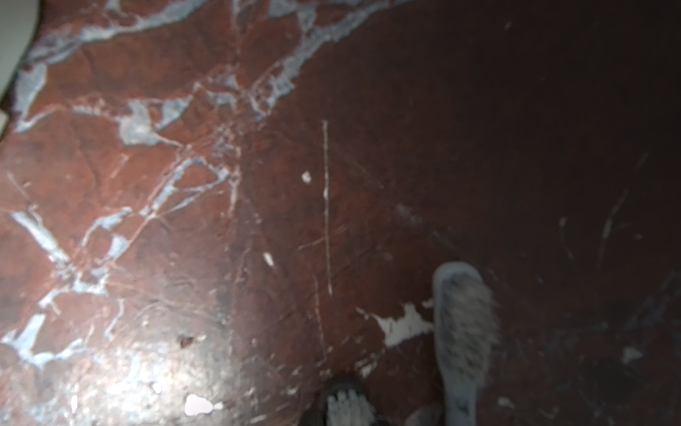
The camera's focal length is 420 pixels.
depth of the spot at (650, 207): 92 mm
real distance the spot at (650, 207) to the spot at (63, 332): 132 mm
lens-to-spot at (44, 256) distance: 93 mm
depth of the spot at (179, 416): 100 mm
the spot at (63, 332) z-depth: 96 mm
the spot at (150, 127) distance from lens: 88 mm
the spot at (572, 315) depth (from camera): 97 mm
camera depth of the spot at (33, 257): 93 mm
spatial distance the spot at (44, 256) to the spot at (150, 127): 36 mm
